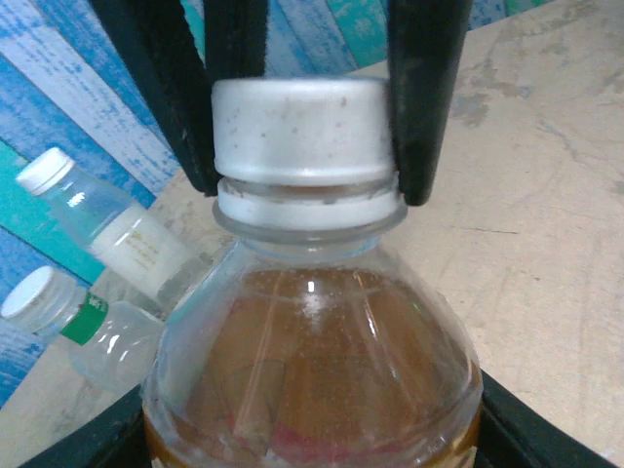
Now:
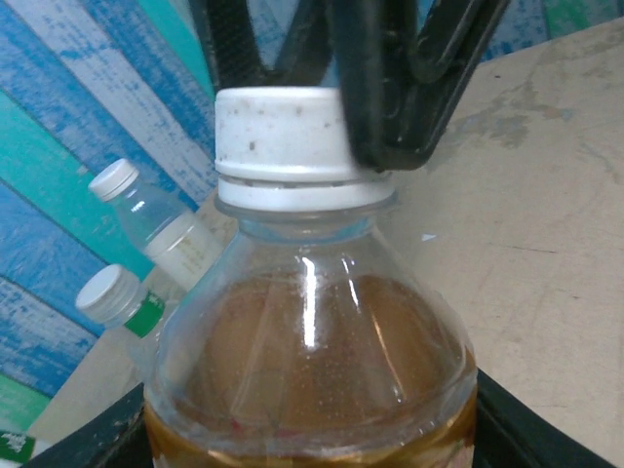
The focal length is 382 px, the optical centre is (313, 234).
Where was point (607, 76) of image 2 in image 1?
[564, 53]
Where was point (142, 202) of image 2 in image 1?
[81, 195]
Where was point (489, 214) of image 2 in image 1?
[452, 196]
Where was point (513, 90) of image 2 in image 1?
[473, 68]
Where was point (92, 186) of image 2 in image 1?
[19, 179]
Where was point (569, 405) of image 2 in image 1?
[533, 389]
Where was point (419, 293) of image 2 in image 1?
moved
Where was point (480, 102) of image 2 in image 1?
hidden
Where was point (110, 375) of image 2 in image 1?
[63, 382]
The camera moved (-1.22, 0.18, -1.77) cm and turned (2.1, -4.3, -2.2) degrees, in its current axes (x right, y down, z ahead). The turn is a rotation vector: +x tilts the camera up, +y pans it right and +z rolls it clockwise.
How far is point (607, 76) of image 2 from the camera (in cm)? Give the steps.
Same point in image 1: (564, 53)
Lens distortion: small
Without the rotation = (564, 53) rotated by (-2.1, 4.3, 2.2) degrees = (609, 71)
Shift in y = 71 - 76 = -5 px, too small to triangulate
Estimated depth: about 39.2 cm
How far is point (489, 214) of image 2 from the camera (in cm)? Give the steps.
Same point in image 1: (452, 196)
Lens distortion: small
Without the rotation = (452, 196) rotated by (-2.1, 4.3, 2.2) degrees = (486, 215)
Shift in x = 486 - 489 = -3 px, too small to triangulate
Estimated depth: about 34.5 cm
